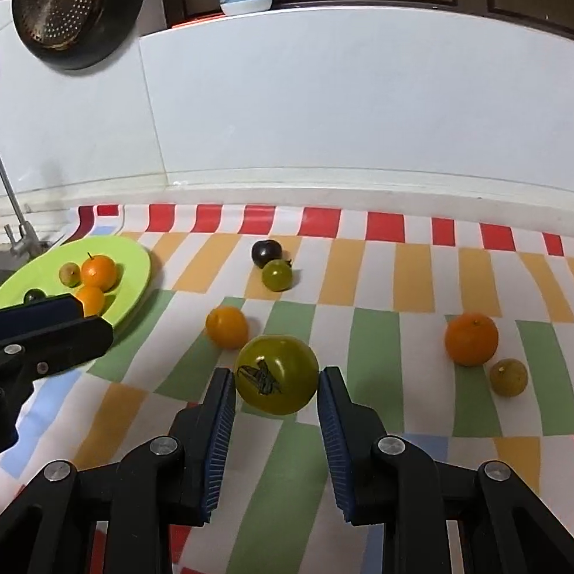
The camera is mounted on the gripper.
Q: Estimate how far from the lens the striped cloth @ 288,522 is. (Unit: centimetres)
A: Its depth is about 16.8 centimetres.
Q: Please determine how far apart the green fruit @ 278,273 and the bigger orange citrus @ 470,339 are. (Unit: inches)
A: It comes to 6.7 inches.
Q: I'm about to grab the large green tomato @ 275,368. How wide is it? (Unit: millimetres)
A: 28 millimetres
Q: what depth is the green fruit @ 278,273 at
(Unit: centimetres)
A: Its depth is about 31.9 centimetres.
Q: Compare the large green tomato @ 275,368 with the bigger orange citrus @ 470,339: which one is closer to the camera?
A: It looks like the large green tomato is nearer.
